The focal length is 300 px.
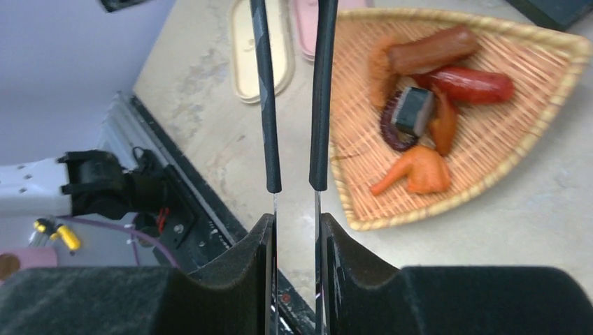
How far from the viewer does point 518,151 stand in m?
0.242

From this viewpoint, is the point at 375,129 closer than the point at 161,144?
Yes

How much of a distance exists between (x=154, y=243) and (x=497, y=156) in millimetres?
478

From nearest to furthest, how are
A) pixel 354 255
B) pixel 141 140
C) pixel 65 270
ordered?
1. pixel 65 270
2. pixel 354 255
3. pixel 141 140

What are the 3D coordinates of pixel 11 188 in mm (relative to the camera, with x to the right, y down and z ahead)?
(-332, 20, 343)

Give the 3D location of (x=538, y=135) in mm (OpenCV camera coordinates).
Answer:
(184, -29, 234)

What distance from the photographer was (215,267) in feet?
0.265

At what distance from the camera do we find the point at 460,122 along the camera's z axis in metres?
0.282

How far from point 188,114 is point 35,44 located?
0.293 meters

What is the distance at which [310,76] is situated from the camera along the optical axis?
1.294 ft

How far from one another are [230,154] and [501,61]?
34.9cm

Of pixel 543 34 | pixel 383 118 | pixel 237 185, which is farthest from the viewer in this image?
pixel 237 185

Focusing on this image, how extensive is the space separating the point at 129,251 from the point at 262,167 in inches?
13.09

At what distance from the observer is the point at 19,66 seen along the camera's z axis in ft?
1.727

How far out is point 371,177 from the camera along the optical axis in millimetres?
313

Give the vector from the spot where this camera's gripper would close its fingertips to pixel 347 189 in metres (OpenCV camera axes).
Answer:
(0.048, -0.008, 0.162)

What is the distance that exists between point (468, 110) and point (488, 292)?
291 millimetres

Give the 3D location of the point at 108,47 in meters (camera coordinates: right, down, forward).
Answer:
(-0.381, -0.245, 0.590)

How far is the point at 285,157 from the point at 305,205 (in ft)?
0.232

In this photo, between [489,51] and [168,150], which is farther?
[168,150]

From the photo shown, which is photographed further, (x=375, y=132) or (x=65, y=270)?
(x=375, y=132)

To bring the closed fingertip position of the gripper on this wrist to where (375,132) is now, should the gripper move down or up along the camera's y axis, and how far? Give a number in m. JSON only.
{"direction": "up", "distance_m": 0.068}

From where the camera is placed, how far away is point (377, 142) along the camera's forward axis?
12.68 inches

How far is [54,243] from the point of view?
2.307ft

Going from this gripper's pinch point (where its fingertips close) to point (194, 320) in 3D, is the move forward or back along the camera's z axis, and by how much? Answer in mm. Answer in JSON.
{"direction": "back", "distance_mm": 108}

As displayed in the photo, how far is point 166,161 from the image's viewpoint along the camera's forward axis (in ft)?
1.765

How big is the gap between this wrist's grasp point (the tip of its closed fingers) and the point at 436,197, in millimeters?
175
